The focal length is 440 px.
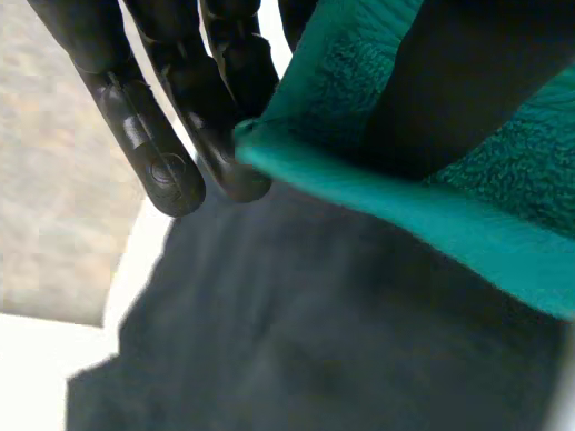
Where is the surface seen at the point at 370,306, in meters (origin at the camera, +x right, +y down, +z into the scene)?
(0.042, 0.046, 0.222)

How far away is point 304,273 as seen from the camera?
26.7cm

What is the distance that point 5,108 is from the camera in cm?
56.8

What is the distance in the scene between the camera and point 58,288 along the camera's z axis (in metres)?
0.66

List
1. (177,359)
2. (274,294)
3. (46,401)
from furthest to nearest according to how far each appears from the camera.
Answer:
(46,401), (177,359), (274,294)

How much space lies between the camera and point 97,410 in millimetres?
360

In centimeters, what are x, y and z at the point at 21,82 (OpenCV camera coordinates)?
(-35.2, -17.6, 56.9)

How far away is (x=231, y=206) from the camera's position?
1.185ft

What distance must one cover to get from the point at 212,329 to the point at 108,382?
12.3cm

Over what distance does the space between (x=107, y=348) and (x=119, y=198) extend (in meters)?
0.22

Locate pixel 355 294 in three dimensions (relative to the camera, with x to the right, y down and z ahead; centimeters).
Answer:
(3.6, 4.2, 23.1)

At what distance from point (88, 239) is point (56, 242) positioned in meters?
0.04

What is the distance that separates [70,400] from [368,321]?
0.30 m

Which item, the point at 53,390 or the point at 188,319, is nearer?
the point at 188,319

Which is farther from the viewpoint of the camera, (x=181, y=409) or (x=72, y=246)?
(x=72, y=246)

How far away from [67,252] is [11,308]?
0.358 feet

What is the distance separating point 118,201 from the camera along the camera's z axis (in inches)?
26.44

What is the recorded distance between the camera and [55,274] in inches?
25.78

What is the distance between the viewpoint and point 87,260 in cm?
67.3

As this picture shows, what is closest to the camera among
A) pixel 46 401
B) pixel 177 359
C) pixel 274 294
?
pixel 274 294

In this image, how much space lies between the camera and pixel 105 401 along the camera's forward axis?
1.188 ft

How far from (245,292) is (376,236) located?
0.12 meters

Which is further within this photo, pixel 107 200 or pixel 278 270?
pixel 107 200
